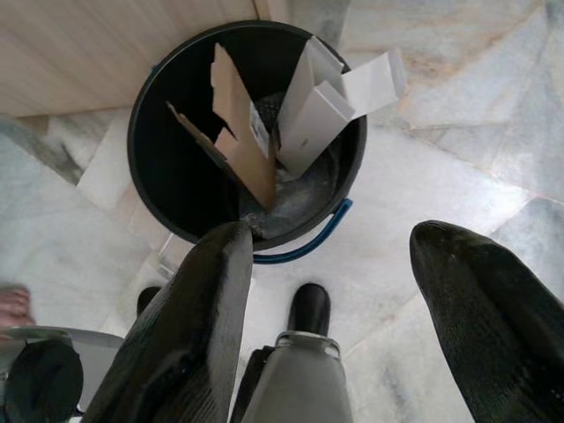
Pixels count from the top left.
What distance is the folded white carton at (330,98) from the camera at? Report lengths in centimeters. 40 cm
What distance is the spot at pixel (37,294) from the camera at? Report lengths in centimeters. 73 cm
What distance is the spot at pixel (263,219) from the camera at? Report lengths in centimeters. 66 cm
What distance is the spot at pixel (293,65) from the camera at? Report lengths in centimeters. 48 cm
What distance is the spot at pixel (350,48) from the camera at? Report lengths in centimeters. 71 cm
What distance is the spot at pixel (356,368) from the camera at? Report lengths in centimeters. 62 cm
